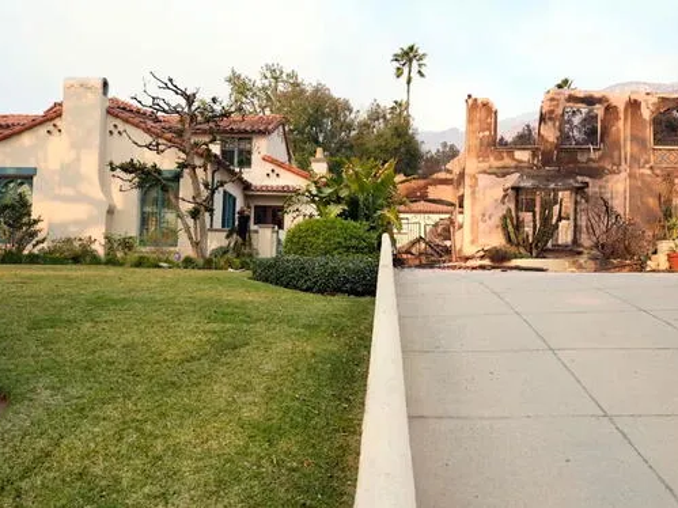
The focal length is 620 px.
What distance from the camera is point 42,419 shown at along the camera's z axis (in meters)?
4.27

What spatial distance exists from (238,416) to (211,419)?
0.19 m

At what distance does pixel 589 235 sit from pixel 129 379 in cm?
1999

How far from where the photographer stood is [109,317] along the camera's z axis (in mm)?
7714

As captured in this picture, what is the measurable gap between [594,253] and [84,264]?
15.6m

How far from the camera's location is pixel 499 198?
73.3ft

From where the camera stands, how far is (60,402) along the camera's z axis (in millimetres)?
4593

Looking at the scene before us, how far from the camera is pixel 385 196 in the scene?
53.0 feet

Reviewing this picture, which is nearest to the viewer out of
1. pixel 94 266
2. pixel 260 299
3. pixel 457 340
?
pixel 457 340

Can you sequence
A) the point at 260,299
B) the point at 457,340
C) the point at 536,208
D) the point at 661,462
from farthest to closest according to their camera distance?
1. the point at 536,208
2. the point at 260,299
3. the point at 457,340
4. the point at 661,462

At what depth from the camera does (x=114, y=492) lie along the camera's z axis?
3.39m

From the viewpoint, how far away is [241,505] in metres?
3.21

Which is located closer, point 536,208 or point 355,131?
point 536,208

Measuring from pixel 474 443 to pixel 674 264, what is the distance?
1317 centimetres

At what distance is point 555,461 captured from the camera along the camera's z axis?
11.4 feet

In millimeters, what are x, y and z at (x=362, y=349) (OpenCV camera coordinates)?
(248, 1027, 6626)

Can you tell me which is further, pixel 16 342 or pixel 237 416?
pixel 16 342

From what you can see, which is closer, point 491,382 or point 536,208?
point 491,382

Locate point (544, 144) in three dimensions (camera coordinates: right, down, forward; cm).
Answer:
(744, -396, 2230)

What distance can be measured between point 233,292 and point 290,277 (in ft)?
5.59

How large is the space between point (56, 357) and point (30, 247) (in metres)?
15.8

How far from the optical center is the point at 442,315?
745 centimetres

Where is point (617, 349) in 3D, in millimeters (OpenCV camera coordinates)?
(2545, 875, 5612)
